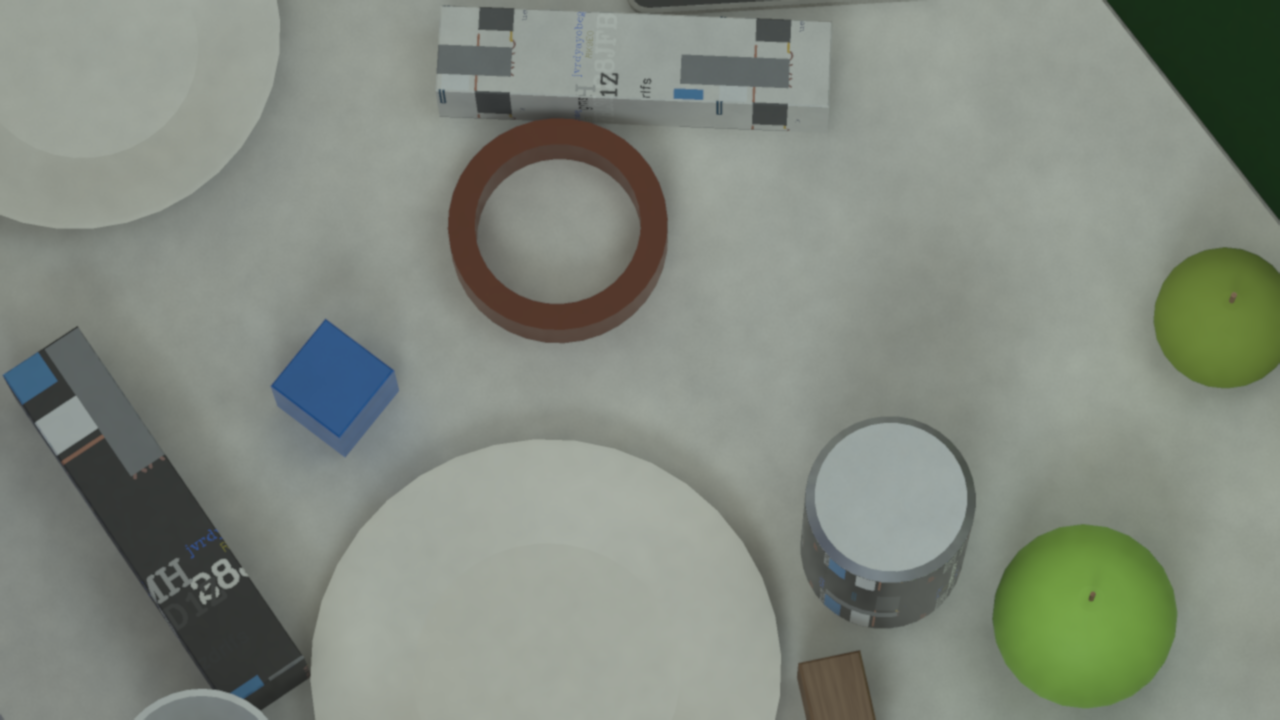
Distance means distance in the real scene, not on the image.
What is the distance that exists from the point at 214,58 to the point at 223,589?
0.263 meters

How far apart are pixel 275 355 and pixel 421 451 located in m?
0.082

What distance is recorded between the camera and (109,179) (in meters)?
2.267

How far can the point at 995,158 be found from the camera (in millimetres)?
2275

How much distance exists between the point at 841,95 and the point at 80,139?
0.354m

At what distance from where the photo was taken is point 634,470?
87.50 inches

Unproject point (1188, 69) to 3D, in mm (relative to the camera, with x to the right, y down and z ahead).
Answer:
(324, -172, 2898)

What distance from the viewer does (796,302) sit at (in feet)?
7.411

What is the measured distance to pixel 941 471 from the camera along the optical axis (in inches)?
83.67

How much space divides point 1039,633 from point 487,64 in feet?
1.204

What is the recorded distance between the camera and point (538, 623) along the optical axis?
2.219 m

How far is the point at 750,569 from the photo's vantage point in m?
2.210

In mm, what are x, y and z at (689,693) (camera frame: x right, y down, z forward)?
(22, 150, 2208)

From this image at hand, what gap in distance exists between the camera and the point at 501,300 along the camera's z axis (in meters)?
2.236

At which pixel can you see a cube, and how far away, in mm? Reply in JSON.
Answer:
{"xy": [335, 387], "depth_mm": 2210}
